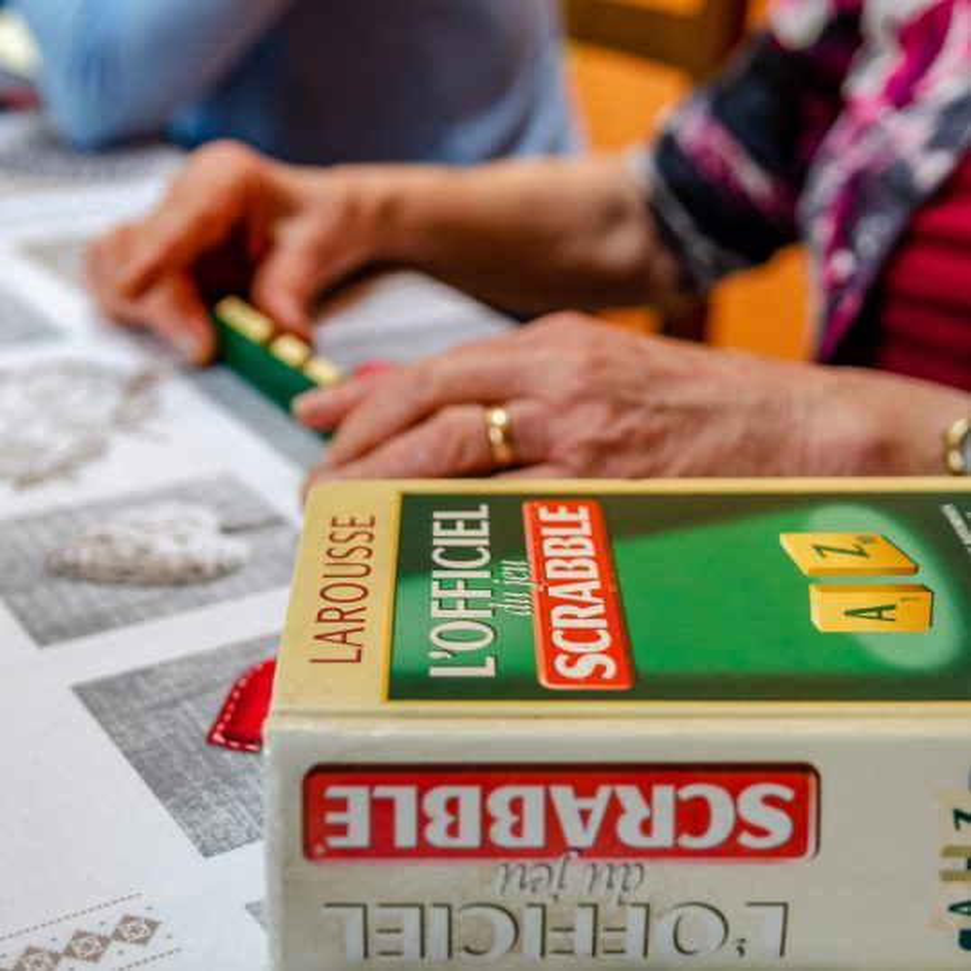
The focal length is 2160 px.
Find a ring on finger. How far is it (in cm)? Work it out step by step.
Pixel: (500, 435)
Opposite edges: (493, 405), (506, 468)
Span in pixels = √((506 − 493)² + (468 − 405)²) = 64 px
Actual span ≈ 2.0 cm
Distance = focal length × actual span / span in pixels = 2160 × 2.0 / 64 = 67.5 cm
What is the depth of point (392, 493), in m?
0.55
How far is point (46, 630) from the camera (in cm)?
63.2
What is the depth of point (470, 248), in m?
0.97
